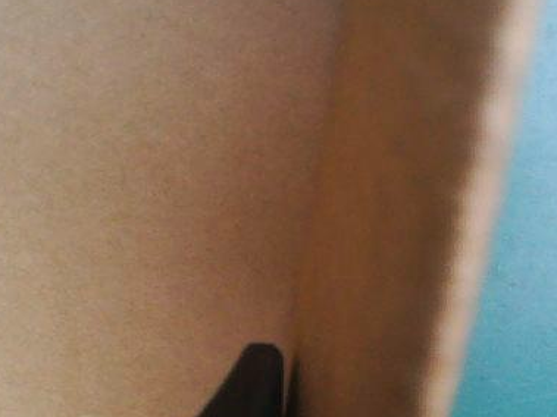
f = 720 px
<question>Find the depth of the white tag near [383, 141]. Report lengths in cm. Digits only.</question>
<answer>Not in frame.</answer>
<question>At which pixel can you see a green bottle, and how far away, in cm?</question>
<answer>Not in the image.</answer>
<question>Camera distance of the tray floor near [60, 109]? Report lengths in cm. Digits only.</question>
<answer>17</answer>
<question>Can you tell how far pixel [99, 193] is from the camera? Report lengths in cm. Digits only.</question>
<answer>18</answer>
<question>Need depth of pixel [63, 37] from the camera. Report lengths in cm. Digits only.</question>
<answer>17</answer>
